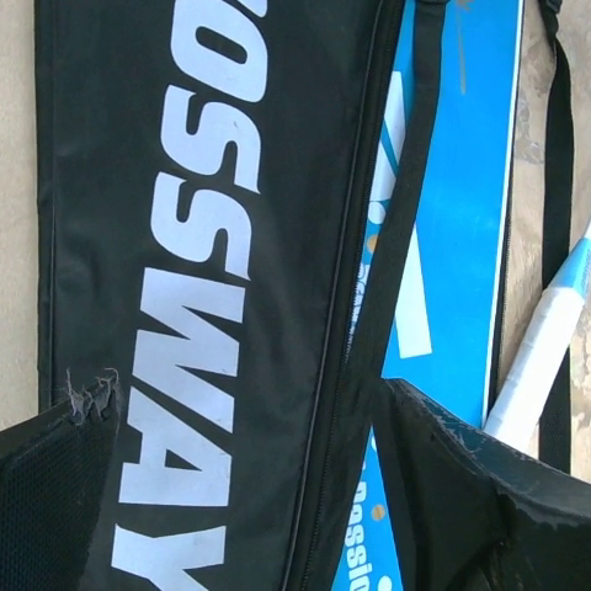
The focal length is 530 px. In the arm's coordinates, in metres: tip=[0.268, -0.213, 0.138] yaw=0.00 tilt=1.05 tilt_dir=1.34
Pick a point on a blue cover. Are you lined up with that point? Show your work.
Blue cover: pixel (440, 350)
Where the gripper would land if it went straight down: (186, 391)
Error right in the image ≈ 0.153 m
Error up in the image ≈ 0.025 m
Image right, in the arm's axes = (cos(yaw), sin(yaw)) = (cos(0.00), sin(0.00)) = (1.000, 0.000)
Image up, in the arm's axes = (-sin(yaw), cos(yaw)) = (0.000, 1.000)
Move = error right × image right + error up × image up = 0.153 × (1.000, 0.000) + 0.025 × (0.000, 1.000) = (0.153, 0.025) m
New position = tip + move = (0.268, -0.213) + (0.153, 0.025) = (0.421, -0.188) m
Distance to move = √(0.153² + 0.025²) = 0.155 m
Lined up (within 0.02 m)? 0.155 ≥ 0.02, so no
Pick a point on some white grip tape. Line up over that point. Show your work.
White grip tape: pixel (515, 413)
Where the gripper would land if it went straight down: (186, 391)
Error right in the image ≈ 0.193 m
Error up in the image ≈ -0.012 m
Image right, in the arm's axes = (cos(yaw), sin(yaw)) = (cos(0.00), sin(0.00)) = (1.000, 0.000)
Image up, in the arm's axes = (-sin(yaw), cos(yaw)) = (0.000, 1.000)
Move = error right × image right + error up × image up = 0.193 × (1.000, 0.000) + (-0.012) × (0.000, 1.000) = (0.193, -0.012) m
New position = tip + move = (0.268, -0.213) + (0.193, -0.012) = (0.461, -0.225) m
Distance to move = √(0.193² + (-0.012)²) = 0.193 m
Lined up to begin with (within 0.02 m)? 0.193 ≥ 0.02, so no
